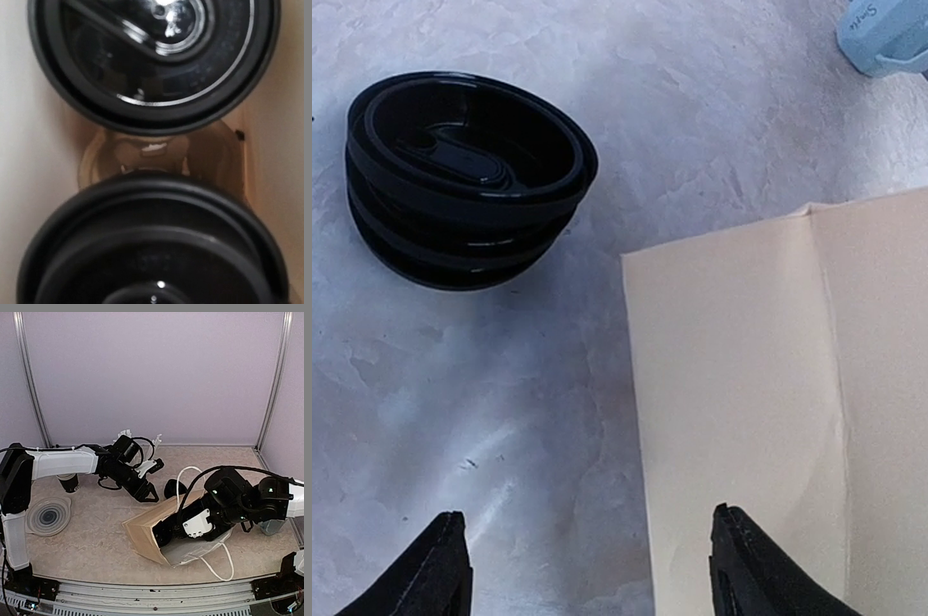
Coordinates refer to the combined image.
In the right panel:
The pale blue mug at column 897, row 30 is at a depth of 254 mm.
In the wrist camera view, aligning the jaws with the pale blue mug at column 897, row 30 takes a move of 252 mm right and 176 mm up.
